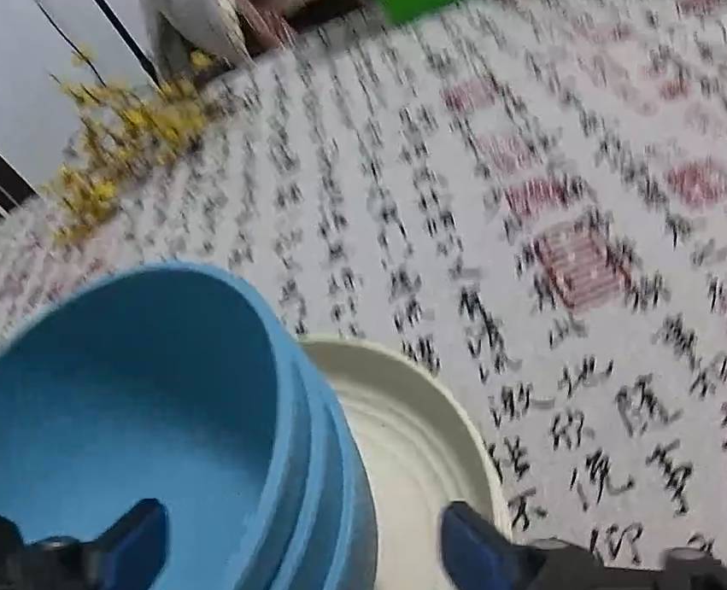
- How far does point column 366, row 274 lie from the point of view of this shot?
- About 14.2 in
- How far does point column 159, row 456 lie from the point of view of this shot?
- About 7.3 in
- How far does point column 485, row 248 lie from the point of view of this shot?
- About 13.2 in
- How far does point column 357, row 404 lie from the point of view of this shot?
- About 10.3 in
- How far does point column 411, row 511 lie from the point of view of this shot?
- About 8.9 in
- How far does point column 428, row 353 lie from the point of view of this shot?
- About 11.8 in
